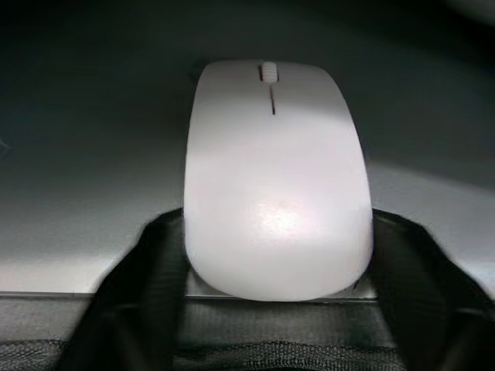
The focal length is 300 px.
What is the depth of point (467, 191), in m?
0.11
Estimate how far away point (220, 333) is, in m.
0.08
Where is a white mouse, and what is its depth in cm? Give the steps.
Position in the image: (277, 205)
Endpoints: (185, 180), (366, 180)
Apparent size = 366 − 185 = 181 px
Real size ≈ 4.7 cm
Depth = focal length × real size / apparent size = 300 × 4.7 / 181 = 7.8 cm
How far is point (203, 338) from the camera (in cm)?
7.8
